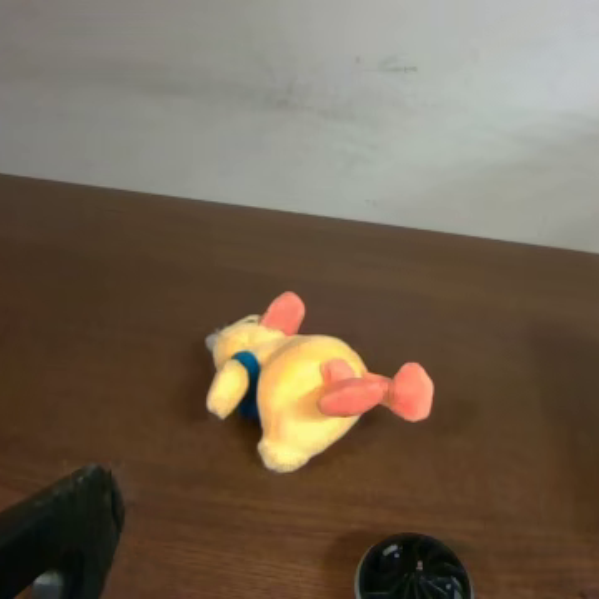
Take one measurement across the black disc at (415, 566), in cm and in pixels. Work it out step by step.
Physical size ≈ 4.8 cm
Edges: (358, 566), (463, 566)
Size in the image = 463 - 358 = 105 px
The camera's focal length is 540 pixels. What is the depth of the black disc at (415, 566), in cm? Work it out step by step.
Depth = focal length * physical size / size in the image = 540 * 4.8 / 105 = 24.7 cm
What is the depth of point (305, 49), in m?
0.55
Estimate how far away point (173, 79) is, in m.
0.57
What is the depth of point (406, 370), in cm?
31.3
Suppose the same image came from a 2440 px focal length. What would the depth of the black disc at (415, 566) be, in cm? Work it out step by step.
Depth = focal length * physical size / size in the image = 2440 * 4.8 / 105 = 111.5 cm
